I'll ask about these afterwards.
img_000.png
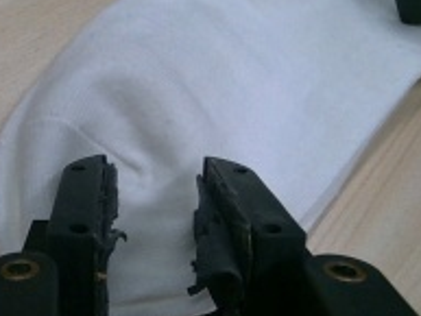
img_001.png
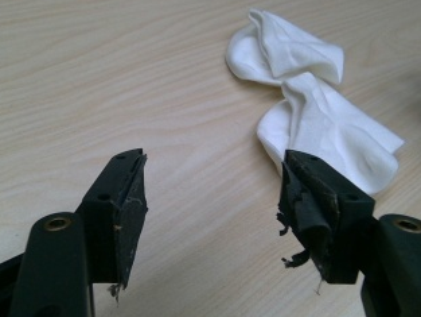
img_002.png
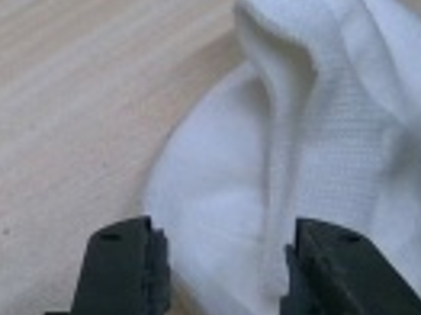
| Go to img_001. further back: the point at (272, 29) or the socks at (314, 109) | The point at (272, 29) |
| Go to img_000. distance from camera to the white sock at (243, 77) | 135 millimetres |
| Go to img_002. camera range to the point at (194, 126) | 134 millimetres |
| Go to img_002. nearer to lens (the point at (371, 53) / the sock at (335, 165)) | The sock at (335, 165) |
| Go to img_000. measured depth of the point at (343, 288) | 69 millimetres |
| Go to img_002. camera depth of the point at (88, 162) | 139 millimetres |
